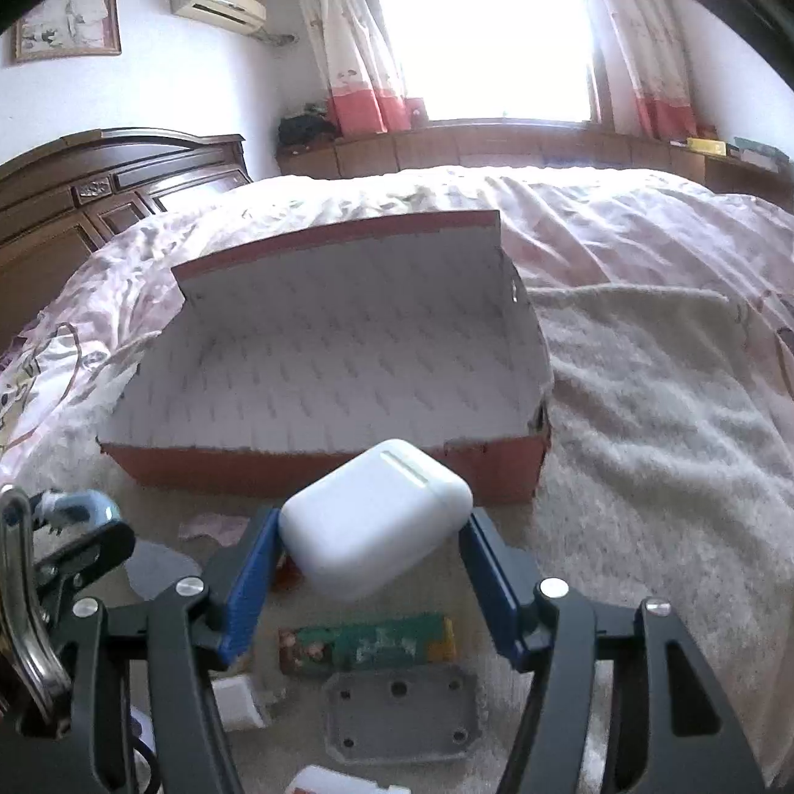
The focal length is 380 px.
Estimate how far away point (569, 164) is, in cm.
159.9
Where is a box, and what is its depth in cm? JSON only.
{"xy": [307, 348], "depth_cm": 29.5}
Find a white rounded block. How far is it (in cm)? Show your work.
Pixel: (378, 513)
Edge pixels: (299, 567), (447, 468)
Apparent size = √((447 - 299)² + (567 - 468)²) = 178 px
Real size ≈ 5.1 cm
Depth = focal length · real size / apparent size = 380 · 5.1 / 178 = 10.9 cm
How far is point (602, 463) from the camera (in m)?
0.176
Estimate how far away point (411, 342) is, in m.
0.271
